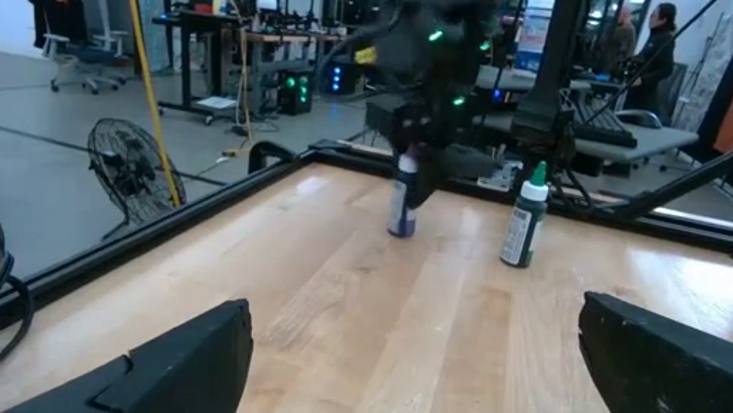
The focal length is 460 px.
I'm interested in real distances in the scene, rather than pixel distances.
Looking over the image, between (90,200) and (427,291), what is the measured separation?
2626 mm

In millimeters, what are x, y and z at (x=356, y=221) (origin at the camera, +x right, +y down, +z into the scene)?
(-13, 20, 594)

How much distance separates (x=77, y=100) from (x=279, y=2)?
6.723 ft

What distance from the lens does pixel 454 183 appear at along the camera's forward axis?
0.761m

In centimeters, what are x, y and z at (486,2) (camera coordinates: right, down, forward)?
(11.3, -19.2, 44.0)

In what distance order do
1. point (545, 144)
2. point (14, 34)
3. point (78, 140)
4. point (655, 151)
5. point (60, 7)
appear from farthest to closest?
point (14, 34) > point (60, 7) > point (78, 140) > point (655, 151) > point (545, 144)

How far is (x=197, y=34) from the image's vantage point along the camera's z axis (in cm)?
418.4

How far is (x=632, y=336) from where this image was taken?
8.5 cm

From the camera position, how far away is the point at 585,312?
102 mm

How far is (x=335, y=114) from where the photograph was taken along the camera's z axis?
4.518 m

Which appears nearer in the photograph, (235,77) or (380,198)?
(380,198)

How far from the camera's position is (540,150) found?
0.680 m

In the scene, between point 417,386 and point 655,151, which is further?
point 655,151

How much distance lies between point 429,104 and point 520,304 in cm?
22.0

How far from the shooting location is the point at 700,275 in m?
0.574

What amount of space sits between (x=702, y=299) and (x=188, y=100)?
4159mm

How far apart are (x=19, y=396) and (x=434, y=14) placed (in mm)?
428

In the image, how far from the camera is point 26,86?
4409 millimetres

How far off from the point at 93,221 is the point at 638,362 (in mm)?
2654

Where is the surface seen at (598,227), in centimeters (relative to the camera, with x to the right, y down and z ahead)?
(35.0, 3.1, 69.0)

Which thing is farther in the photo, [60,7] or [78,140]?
[60,7]

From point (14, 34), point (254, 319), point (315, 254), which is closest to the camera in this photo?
point (254, 319)

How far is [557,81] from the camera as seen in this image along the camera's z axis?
63.0cm
